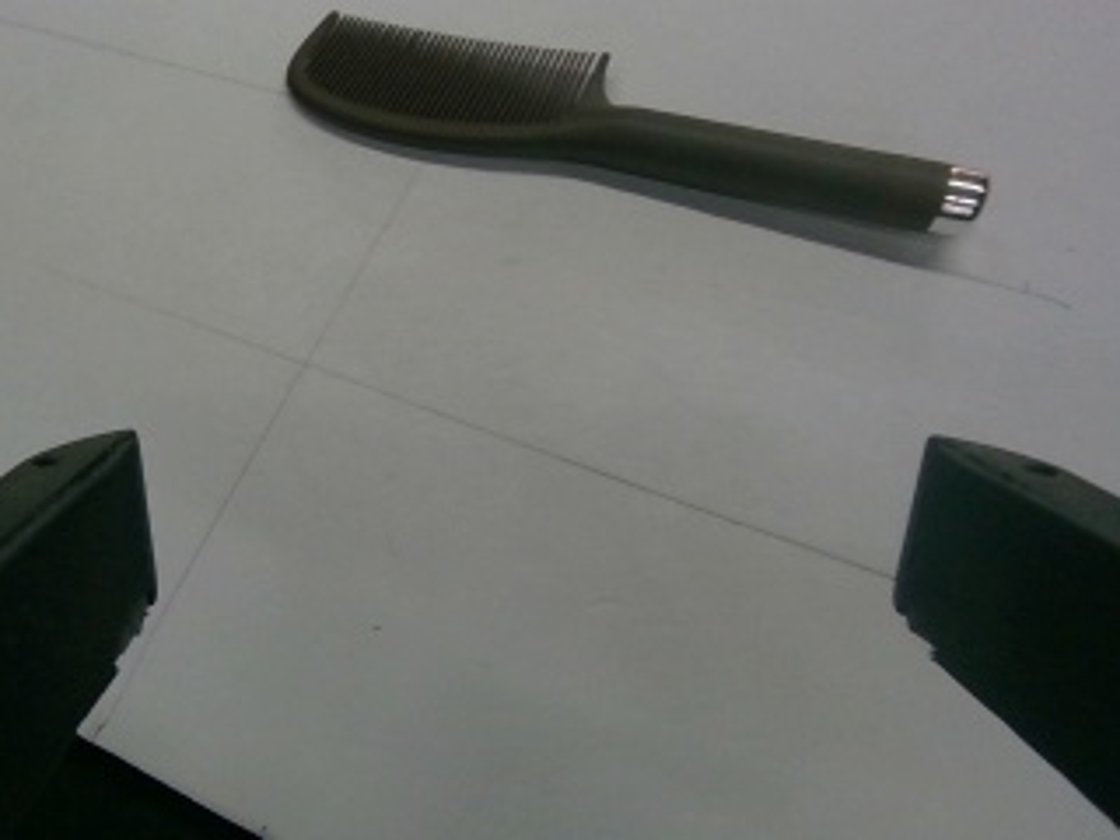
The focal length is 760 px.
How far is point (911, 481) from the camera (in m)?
0.189
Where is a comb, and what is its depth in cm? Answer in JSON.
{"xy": [621, 117], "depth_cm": 22.7}
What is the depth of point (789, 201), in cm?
21.5
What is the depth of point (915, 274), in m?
0.212
